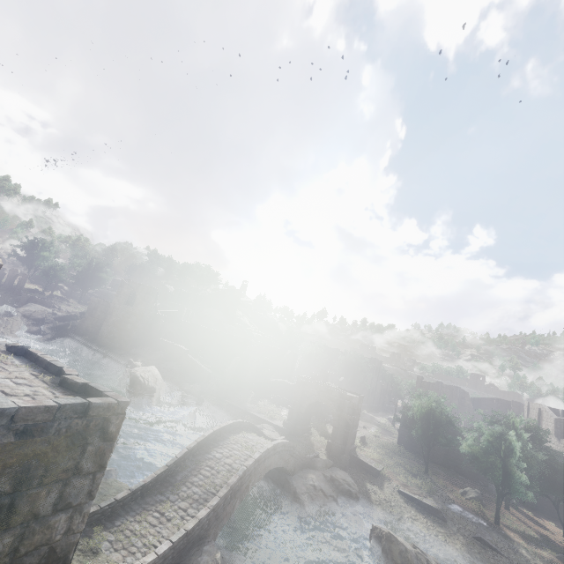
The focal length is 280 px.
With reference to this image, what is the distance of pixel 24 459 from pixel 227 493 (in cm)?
1256

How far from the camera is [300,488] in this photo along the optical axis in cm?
2103

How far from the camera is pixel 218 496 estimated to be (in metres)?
14.2

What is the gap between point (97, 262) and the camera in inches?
3000

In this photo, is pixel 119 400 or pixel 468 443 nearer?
pixel 119 400

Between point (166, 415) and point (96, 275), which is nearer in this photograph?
point (166, 415)

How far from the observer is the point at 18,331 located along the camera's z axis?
42.0m

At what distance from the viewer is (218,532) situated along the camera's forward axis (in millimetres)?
14289

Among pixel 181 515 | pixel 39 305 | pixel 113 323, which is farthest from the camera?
pixel 39 305

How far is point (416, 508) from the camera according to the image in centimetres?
2469

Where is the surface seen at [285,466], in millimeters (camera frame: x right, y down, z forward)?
(290, 13503, 20625)

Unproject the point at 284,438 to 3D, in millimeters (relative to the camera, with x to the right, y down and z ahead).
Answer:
(224, 15887, 28641)

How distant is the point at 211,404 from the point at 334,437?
15.7m

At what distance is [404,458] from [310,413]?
13.0 m

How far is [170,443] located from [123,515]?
13.5m

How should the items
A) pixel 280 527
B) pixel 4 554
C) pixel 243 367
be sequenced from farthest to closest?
pixel 243 367 → pixel 280 527 → pixel 4 554

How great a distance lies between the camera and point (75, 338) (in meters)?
46.4

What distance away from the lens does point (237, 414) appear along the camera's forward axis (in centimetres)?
3469

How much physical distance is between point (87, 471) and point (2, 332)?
4894 centimetres

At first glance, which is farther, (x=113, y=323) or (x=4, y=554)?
(x=113, y=323)

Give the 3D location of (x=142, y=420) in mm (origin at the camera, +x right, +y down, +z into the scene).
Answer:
(-14410, 14320, 29094)

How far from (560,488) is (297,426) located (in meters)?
27.3

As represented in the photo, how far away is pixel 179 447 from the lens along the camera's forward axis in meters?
25.8
